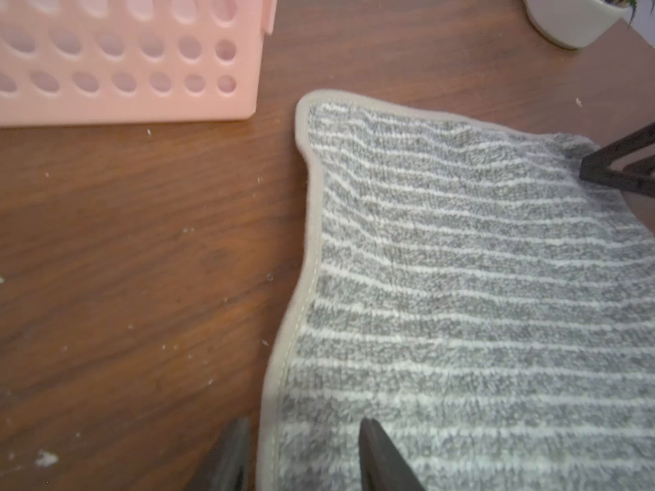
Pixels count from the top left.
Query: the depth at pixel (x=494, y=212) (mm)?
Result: 183 mm
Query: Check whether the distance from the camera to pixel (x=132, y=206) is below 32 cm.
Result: Yes
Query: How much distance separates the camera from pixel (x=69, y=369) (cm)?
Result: 9.8 cm
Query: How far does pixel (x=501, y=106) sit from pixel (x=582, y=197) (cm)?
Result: 9.0 cm
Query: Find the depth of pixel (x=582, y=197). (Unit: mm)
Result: 205 mm
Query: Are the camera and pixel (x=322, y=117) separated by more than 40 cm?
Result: No
